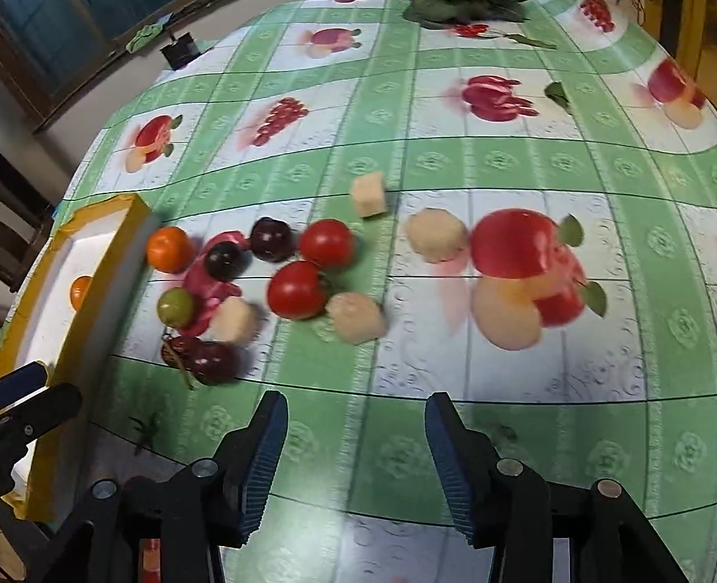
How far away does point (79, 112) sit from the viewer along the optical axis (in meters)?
1.232

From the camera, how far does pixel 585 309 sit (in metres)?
0.159

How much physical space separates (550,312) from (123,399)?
280mm

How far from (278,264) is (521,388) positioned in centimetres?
16.4

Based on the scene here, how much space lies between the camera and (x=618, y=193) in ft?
0.611

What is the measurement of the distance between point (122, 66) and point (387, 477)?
1.800 m

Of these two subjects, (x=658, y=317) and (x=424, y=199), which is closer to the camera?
(x=658, y=317)

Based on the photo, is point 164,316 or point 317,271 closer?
point 317,271

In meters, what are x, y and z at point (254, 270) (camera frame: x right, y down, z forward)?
(-0.070, -0.014, 0.231)

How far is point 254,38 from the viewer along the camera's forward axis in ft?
1.385

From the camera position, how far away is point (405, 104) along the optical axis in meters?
0.288

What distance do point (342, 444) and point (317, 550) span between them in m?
0.055

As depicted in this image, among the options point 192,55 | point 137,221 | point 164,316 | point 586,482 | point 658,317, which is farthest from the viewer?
point 192,55

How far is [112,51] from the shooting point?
1.065 meters

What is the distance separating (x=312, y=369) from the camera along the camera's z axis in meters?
0.184

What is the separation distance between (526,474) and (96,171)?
1.819 ft

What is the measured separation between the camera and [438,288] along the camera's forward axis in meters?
0.189

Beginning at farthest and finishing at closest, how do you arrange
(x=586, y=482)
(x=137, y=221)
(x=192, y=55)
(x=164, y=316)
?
(x=192, y=55)
(x=137, y=221)
(x=164, y=316)
(x=586, y=482)

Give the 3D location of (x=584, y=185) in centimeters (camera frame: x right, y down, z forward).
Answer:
(15.1, -7.3, 19.6)

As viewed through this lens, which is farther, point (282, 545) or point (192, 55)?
point (192, 55)

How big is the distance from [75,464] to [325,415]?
209mm

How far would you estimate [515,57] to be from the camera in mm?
303

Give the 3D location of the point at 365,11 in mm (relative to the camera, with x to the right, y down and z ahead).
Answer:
(14, -454, 444)
